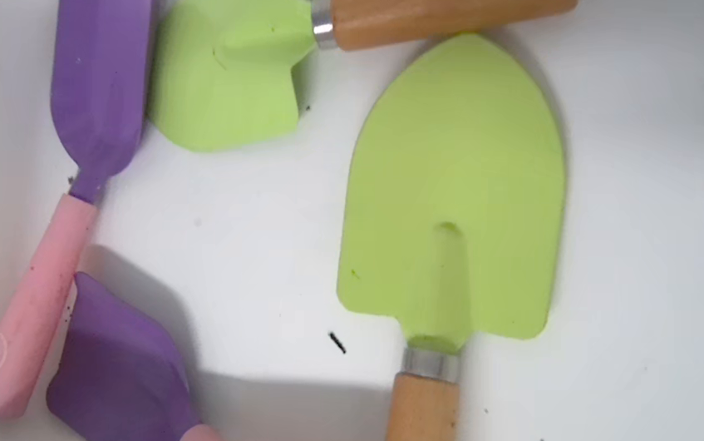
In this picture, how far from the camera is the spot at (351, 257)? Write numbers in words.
Twenty-one centimetres
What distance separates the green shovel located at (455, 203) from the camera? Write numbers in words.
Twenty centimetres
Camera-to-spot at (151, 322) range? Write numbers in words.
Twenty-four centimetres
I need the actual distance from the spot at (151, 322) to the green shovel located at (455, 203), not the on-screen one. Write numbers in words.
Fourteen centimetres
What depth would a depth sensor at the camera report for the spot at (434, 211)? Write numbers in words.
Twenty centimetres
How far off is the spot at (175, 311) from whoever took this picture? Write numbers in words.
Twenty-five centimetres
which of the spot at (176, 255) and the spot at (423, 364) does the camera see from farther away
The spot at (176, 255)
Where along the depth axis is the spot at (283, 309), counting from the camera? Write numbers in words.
Twenty-three centimetres
